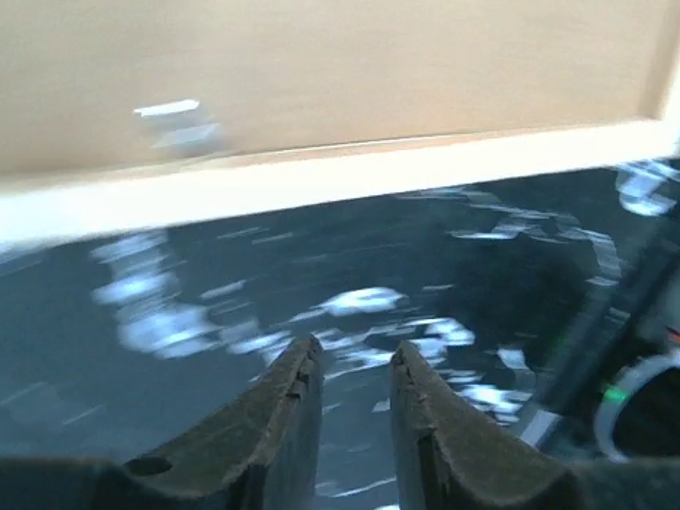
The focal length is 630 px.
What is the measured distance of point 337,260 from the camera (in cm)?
23.6

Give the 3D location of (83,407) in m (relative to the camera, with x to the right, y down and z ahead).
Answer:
(-0.088, 0.052, 0.217)

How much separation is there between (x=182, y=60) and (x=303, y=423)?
10.8cm

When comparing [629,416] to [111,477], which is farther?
[629,416]

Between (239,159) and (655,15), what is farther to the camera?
(655,15)

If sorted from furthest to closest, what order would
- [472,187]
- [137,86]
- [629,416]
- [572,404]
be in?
[572,404]
[629,416]
[472,187]
[137,86]

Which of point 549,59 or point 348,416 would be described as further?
point 348,416

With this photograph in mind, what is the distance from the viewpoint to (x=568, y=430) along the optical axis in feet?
1.249

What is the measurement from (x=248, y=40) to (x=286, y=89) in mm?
19

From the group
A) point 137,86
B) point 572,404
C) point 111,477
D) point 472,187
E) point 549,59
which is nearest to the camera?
point 111,477

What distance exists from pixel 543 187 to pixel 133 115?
0.172m

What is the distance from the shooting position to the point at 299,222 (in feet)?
0.724

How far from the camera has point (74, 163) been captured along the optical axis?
0.175 meters

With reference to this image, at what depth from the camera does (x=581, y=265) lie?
1.013 ft

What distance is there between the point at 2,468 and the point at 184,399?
211mm

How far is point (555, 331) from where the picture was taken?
0.327 meters

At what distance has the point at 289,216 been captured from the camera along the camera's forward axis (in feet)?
0.714

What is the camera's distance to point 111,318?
206mm

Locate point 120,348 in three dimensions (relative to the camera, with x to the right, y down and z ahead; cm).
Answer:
(-7.3, 3.2, 21.2)

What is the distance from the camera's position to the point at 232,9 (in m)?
0.170

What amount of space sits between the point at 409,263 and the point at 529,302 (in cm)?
8.4

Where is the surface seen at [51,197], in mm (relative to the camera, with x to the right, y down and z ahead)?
(-79, -16, 175)

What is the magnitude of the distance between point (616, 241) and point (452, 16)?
17.0 cm
